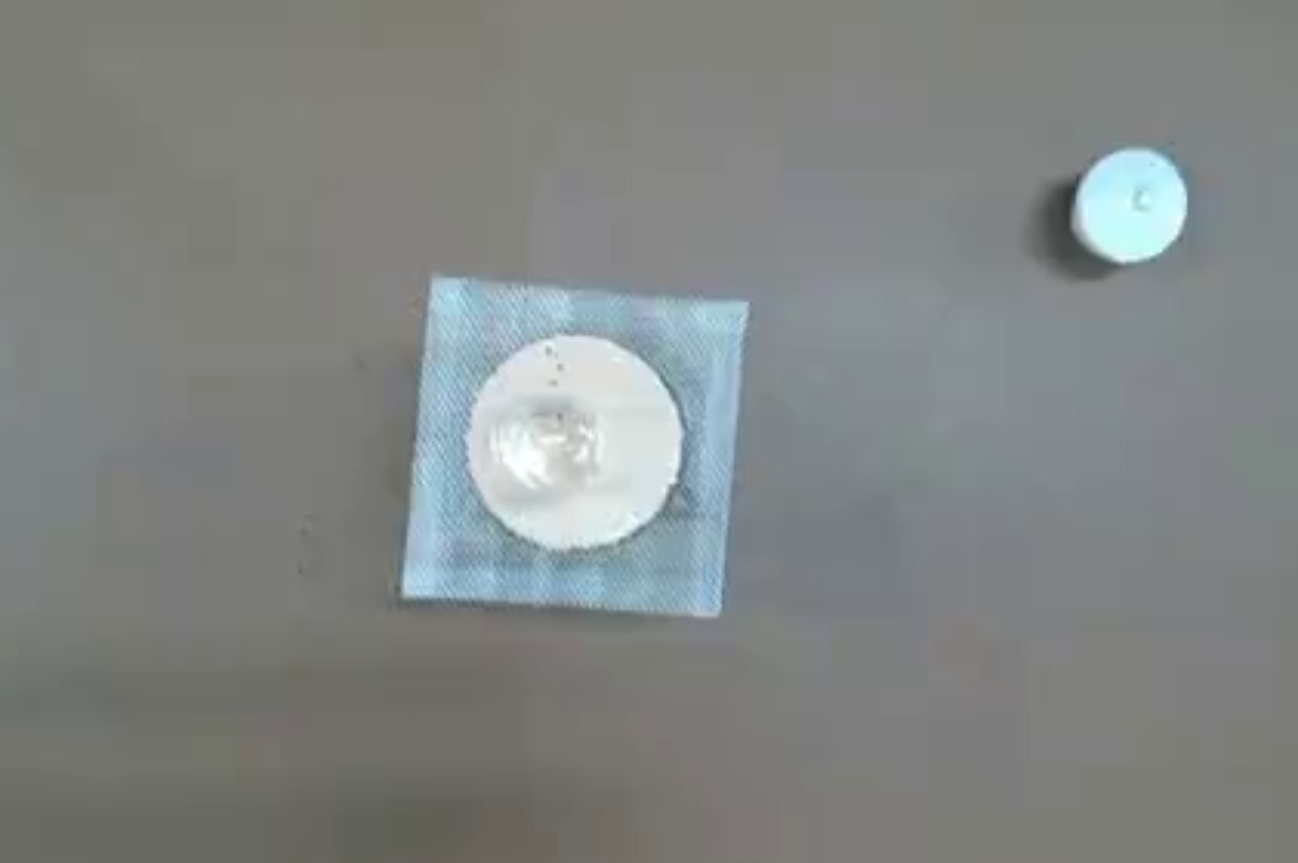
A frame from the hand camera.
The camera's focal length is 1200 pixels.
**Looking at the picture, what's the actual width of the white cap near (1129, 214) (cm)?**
5.1 cm

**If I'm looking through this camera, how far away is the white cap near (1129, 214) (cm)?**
54.9 cm

